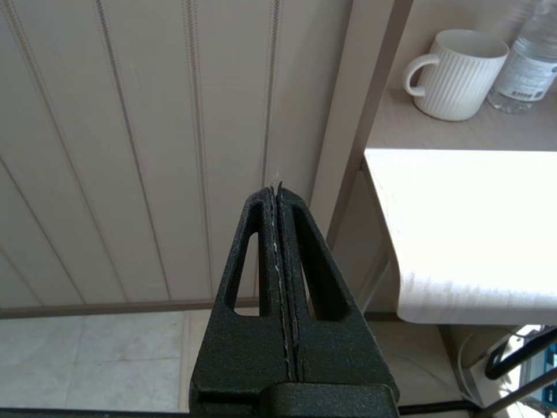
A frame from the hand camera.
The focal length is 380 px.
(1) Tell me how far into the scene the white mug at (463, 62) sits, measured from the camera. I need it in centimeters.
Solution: 44.4 cm
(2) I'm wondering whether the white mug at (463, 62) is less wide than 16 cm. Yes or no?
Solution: yes
